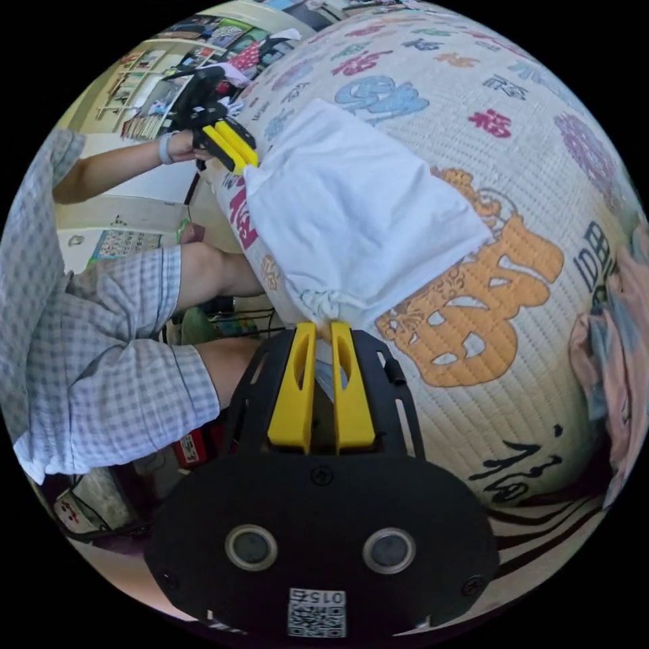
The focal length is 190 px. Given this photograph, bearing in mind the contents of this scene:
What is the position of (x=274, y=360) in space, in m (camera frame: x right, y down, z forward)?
(-0.025, 0.015, 0.089)

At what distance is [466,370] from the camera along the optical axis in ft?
0.365

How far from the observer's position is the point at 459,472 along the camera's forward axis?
110 mm

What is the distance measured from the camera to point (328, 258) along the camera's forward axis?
15.4cm

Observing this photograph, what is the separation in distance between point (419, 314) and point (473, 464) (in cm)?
13.7

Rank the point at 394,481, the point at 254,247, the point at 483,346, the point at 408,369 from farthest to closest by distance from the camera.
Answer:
the point at 254,247
the point at 408,369
the point at 483,346
the point at 394,481

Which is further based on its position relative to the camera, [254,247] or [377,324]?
[254,247]

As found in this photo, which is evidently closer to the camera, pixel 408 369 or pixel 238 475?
pixel 238 475

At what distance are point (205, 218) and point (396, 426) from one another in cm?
209.7

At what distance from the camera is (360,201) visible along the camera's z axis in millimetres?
128

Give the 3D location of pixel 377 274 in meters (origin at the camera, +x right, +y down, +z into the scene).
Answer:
(0.039, -0.043, 0.138)

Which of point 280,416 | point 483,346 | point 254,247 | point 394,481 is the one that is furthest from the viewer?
point 254,247

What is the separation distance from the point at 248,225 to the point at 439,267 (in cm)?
26.1

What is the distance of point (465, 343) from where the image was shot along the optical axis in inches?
4.37

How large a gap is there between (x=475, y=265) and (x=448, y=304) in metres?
0.034

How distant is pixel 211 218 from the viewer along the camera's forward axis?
52.07 inches

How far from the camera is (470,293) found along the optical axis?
106 mm

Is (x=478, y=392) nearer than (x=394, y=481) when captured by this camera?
No

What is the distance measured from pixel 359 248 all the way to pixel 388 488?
0.148 meters

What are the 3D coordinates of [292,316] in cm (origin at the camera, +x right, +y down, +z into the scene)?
(-3.7, -1.5, 20.4)

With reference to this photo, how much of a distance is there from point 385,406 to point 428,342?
0.262 ft

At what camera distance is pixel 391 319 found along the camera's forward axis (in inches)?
5.57

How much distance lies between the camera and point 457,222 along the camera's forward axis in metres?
0.101
